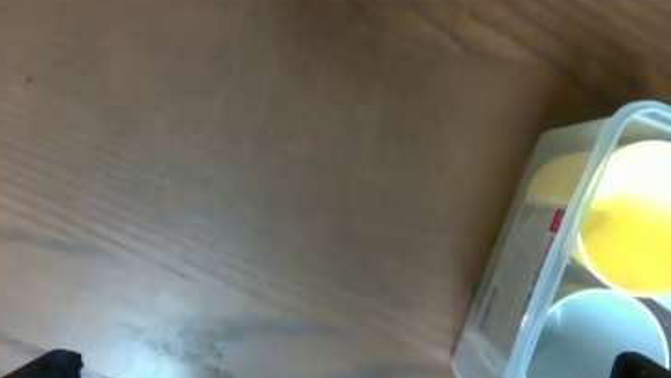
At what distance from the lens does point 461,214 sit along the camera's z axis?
36.7 centimetres

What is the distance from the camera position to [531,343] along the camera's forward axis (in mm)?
274

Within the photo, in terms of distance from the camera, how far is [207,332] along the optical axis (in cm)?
35.1

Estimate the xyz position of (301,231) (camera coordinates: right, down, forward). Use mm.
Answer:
(-20, 25, 355)

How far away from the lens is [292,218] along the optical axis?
353mm

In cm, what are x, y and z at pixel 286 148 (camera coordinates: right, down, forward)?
(-2.8, -2.4, 35.0)

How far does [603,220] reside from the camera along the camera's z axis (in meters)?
0.298

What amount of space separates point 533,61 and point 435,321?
171mm

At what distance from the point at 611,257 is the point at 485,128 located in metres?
0.111

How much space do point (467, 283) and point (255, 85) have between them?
175 mm

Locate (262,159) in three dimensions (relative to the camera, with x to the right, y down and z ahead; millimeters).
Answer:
(-42, -17, 349)

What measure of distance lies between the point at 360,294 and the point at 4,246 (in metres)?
0.203

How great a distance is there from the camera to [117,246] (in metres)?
0.341

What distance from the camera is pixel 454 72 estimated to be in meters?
0.360

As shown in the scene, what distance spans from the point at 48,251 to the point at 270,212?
12.5 cm

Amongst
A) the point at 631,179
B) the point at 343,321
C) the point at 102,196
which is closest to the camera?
the point at 631,179

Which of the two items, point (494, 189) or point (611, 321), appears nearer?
point (611, 321)

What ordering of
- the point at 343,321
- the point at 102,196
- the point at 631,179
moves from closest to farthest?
1. the point at 631,179
2. the point at 102,196
3. the point at 343,321

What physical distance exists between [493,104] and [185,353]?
236 millimetres

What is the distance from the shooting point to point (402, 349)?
14.47 inches

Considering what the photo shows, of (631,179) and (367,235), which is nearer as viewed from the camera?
(631,179)

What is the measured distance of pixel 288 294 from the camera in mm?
356

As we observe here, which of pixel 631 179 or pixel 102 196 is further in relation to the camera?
pixel 102 196
